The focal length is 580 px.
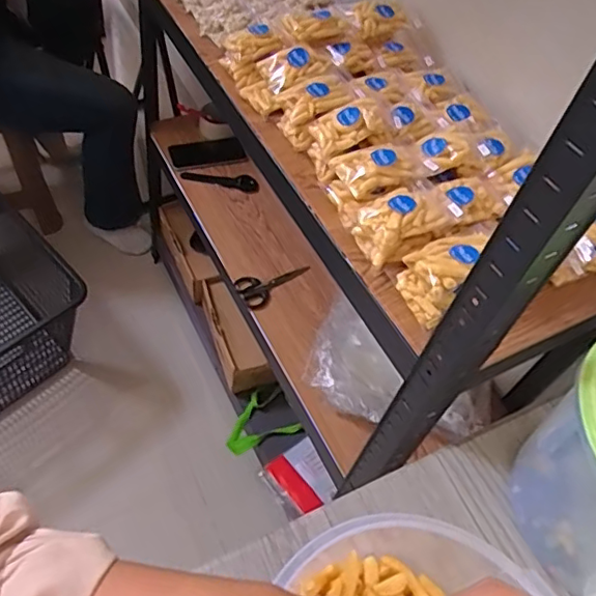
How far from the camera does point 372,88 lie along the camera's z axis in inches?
29.99

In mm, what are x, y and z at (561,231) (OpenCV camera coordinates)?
(177, -47, 404)

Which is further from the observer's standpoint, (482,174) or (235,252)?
(235,252)

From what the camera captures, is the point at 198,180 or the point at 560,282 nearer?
the point at 560,282

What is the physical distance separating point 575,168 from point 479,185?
1.072ft

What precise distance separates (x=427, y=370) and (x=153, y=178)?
127.3 cm

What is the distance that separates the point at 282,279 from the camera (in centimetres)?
109.6

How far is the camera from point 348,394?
942 millimetres

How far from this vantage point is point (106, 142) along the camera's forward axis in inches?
57.90

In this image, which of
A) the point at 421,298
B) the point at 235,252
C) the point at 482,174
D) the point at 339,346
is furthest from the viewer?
the point at 235,252

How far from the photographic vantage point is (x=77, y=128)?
55.29 inches

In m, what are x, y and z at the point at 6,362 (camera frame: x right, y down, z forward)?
(-0.702, 0.152, 1.362)

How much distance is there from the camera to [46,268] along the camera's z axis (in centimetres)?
154.2

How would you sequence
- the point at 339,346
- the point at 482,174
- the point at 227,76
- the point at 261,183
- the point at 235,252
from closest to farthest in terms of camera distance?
the point at 482,174 < the point at 227,76 < the point at 339,346 < the point at 235,252 < the point at 261,183

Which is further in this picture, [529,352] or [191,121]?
[191,121]

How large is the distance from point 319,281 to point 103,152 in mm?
773

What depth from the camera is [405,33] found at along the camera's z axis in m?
0.847

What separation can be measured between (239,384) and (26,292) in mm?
700

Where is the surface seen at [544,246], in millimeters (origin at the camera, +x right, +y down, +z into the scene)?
(168, -38, 410)

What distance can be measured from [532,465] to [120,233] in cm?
139.5

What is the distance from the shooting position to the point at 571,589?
1.948 feet

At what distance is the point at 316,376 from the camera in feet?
3.073

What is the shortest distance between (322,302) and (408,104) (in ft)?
1.433
